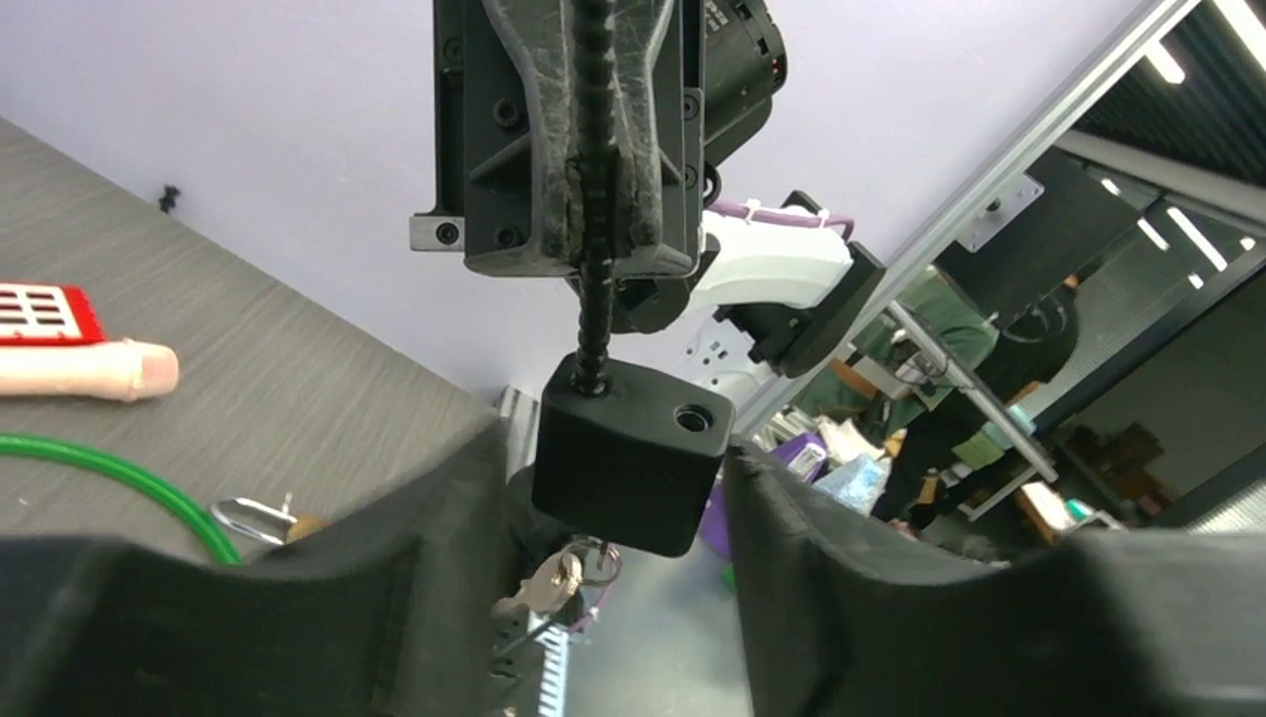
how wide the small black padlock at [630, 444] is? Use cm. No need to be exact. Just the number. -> 3
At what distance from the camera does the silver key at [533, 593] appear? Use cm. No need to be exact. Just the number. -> 58
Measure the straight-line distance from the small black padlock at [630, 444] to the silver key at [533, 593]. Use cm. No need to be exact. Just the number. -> 52
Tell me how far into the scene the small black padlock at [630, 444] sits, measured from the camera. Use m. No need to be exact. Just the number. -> 0.11
